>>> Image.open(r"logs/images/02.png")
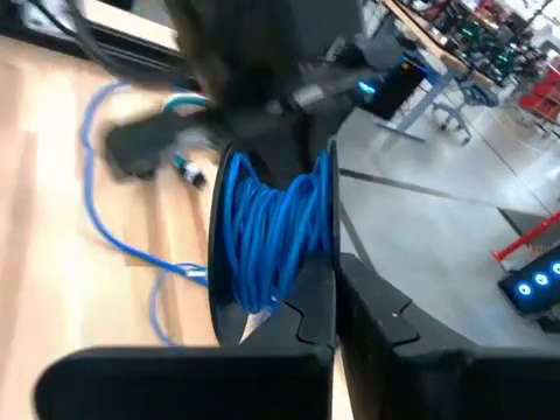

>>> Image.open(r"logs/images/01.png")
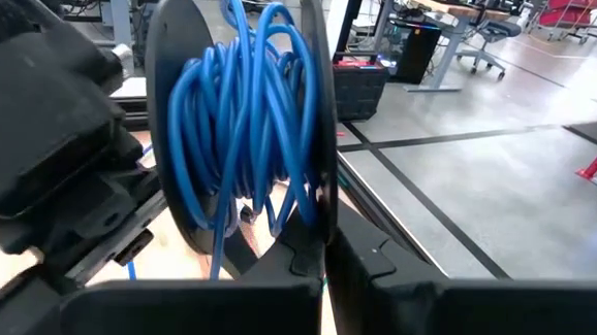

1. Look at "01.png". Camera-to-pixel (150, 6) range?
Roughly 2.03 m
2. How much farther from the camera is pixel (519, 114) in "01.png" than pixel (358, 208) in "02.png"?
0.83 m
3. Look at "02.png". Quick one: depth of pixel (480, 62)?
Roughly 3.09 m
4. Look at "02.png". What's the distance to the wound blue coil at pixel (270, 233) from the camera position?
Roughly 0.11 m
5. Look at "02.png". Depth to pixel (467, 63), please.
Roughly 2.89 m
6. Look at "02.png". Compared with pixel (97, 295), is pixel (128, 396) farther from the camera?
No
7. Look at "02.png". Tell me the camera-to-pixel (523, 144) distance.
Roughly 5.16 m
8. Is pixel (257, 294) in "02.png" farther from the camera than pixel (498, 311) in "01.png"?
Yes
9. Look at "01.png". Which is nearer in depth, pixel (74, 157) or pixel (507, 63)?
Pixel (74, 157)
